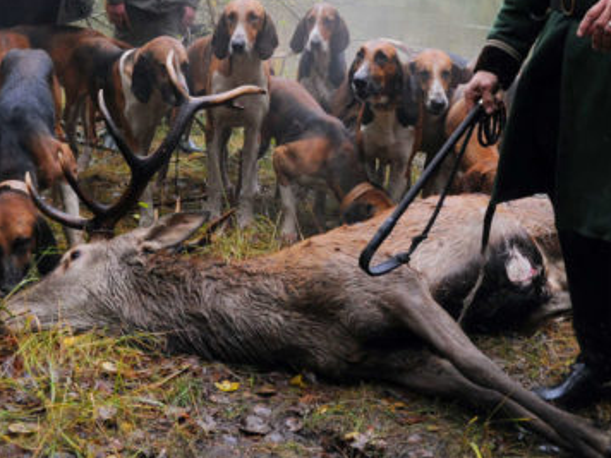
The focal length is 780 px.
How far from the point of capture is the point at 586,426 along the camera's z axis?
3.17 meters

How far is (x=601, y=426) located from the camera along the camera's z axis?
3548mm

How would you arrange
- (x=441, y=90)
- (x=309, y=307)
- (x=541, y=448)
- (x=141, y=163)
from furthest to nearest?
(x=441, y=90) → (x=141, y=163) → (x=309, y=307) → (x=541, y=448)

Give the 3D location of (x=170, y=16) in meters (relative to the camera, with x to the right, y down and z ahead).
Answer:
(-1.45, -2.29, 8.33)

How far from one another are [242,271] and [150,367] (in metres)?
0.72

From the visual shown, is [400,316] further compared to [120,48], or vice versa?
[120,48]

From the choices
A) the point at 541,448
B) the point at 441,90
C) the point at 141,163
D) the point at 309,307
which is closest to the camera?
the point at 541,448

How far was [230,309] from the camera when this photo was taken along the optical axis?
4.11 m

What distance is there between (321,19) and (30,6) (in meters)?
3.32

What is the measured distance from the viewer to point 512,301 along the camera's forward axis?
461 cm

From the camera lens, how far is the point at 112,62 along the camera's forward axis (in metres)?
7.05

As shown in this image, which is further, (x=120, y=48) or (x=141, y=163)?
(x=120, y=48)

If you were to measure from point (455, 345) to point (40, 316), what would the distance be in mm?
2243

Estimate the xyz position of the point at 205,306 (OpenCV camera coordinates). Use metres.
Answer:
(-0.54, 0.42, 4.17)

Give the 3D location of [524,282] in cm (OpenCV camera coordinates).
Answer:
(126, 31, 464)

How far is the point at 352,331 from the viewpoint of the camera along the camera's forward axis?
12.6ft

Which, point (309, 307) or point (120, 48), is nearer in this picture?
point (309, 307)

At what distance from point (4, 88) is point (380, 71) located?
10.1 ft

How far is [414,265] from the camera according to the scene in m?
4.23

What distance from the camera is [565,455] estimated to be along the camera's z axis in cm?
329

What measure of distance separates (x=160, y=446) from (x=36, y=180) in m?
2.88

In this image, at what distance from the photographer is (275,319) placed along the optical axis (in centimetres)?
401

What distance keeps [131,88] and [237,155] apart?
2.40 metres
